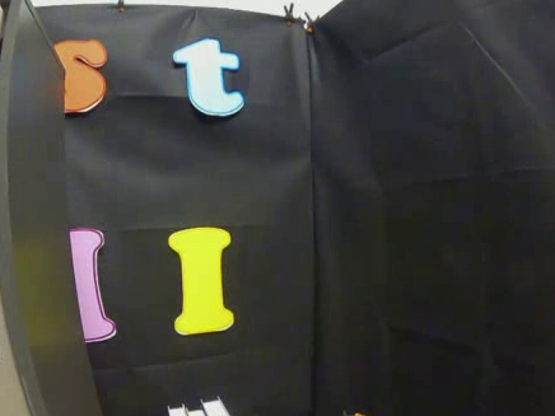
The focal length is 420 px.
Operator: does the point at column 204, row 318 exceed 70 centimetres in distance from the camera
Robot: yes
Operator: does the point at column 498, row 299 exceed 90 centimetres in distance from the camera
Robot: no
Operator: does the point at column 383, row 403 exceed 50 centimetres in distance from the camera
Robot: yes
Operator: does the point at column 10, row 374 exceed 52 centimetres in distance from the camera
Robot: no
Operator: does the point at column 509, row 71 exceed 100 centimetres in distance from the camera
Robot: no
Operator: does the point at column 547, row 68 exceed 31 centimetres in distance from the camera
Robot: yes
